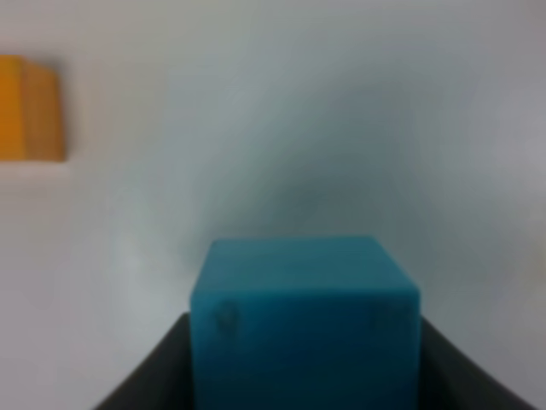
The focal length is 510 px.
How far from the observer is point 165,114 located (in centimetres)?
23.0

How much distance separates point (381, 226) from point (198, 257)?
0.270ft

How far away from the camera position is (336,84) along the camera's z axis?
0.751 feet

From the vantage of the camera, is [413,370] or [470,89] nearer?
[413,370]

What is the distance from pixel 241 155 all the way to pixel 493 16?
0.126m

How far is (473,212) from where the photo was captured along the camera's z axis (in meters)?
0.229

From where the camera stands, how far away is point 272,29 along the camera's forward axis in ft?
0.751

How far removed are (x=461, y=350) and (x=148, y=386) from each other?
0.058 metres

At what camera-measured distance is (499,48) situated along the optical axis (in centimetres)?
22.8

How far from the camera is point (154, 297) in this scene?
22.9 centimetres

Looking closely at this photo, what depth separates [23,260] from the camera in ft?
0.745

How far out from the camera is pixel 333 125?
0.751 feet

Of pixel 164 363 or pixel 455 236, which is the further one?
pixel 455 236

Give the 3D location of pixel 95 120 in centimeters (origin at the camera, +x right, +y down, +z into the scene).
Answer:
(-7.8, -3.9, 23.0)

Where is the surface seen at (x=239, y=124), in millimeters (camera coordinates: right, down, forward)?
(-14, -38, 229)

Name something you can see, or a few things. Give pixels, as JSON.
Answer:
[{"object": "light blue cube", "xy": [305, 320]}]

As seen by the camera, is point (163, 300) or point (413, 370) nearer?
point (413, 370)

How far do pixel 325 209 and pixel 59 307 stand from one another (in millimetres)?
125
